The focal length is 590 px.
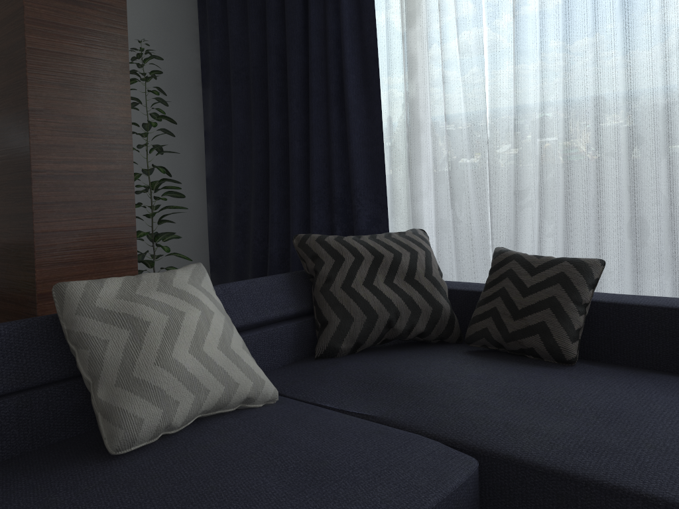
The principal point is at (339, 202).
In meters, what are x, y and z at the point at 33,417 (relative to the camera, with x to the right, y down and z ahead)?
(-0.74, 0.52, 1.42)

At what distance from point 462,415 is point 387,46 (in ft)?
7.49

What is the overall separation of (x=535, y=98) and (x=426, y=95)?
62 centimetres

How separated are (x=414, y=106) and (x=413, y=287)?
1293 millimetres

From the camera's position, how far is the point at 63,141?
248cm

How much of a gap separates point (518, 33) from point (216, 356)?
2.04 metres

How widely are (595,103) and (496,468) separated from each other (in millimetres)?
1791

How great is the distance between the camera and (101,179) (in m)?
2.60

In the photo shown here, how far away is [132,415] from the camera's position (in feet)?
4.37

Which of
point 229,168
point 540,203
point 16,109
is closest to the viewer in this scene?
point 16,109

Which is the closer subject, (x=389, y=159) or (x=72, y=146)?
(x=72, y=146)

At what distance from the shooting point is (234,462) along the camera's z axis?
1249mm

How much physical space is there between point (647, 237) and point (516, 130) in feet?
2.40

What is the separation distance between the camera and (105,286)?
1.52 metres

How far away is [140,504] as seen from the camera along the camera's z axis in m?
1.11

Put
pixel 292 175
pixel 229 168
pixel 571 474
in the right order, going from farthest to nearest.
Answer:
pixel 229 168 → pixel 292 175 → pixel 571 474

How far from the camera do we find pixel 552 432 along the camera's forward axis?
53.1 inches

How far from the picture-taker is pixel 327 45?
3463 mm

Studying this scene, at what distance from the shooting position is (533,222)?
2.79 metres

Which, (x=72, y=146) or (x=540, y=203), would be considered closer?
(x=72, y=146)

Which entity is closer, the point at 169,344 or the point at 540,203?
the point at 169,344

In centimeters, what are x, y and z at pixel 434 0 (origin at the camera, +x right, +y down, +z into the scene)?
(50, -107, 309)

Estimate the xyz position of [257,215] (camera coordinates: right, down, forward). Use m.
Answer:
(-0.55, 0.09, 3.91)
